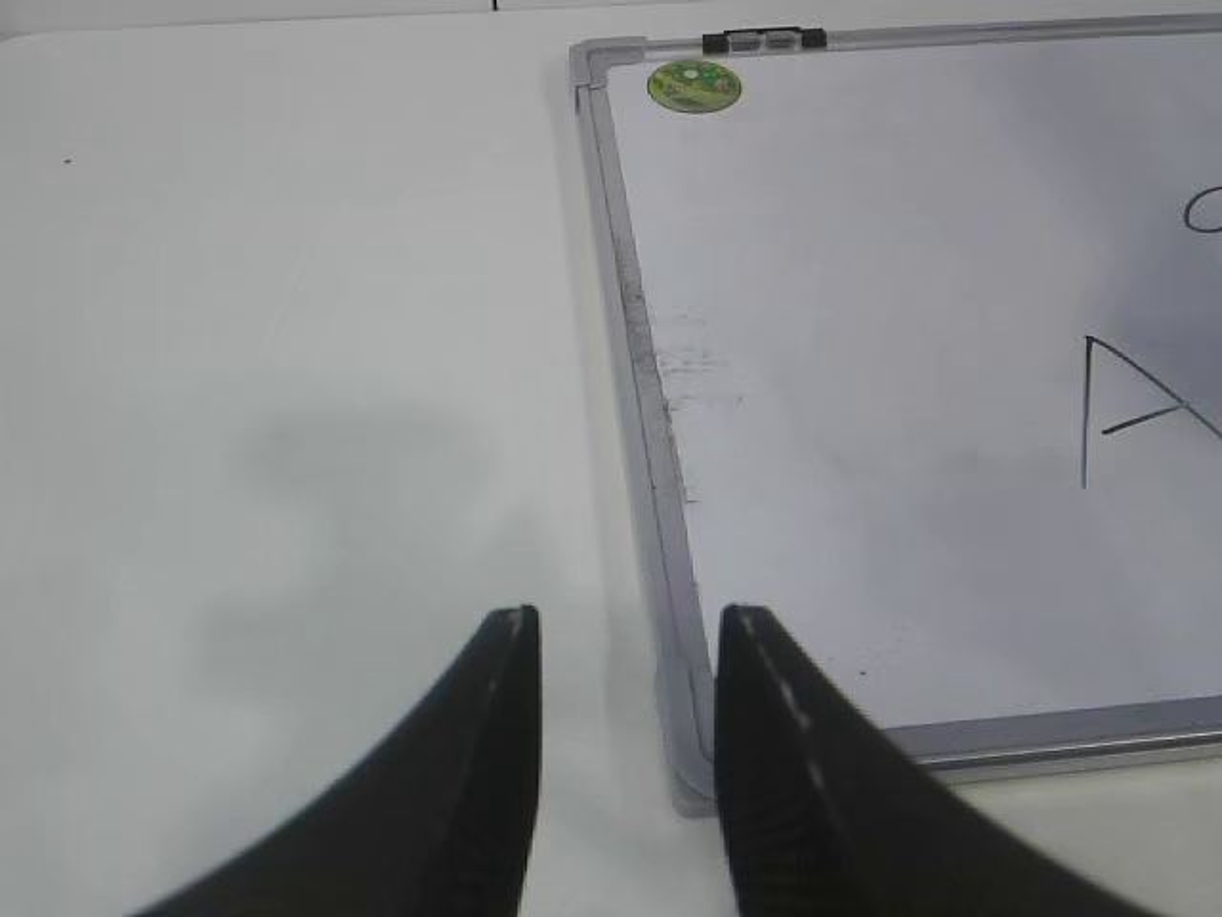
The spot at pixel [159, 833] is 0 millimeters above the work surface.
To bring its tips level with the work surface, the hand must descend 196 millimeters.
